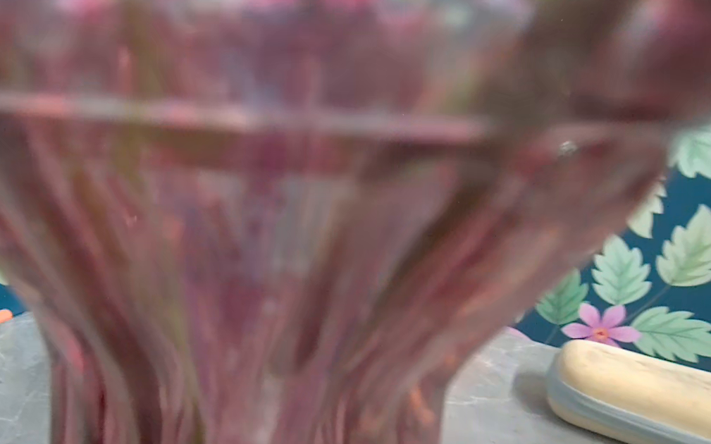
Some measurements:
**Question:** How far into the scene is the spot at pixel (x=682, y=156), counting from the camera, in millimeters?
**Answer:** 530 mm.

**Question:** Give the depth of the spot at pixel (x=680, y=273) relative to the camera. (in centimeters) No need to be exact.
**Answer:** 54 cm.

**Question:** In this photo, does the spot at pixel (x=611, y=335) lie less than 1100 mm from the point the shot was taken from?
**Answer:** Yes.

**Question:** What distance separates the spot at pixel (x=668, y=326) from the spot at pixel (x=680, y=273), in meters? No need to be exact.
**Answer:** 0.05 m.

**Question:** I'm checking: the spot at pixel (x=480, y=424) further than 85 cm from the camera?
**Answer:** No.

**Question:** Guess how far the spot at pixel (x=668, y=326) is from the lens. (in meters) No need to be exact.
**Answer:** 0.55 m.

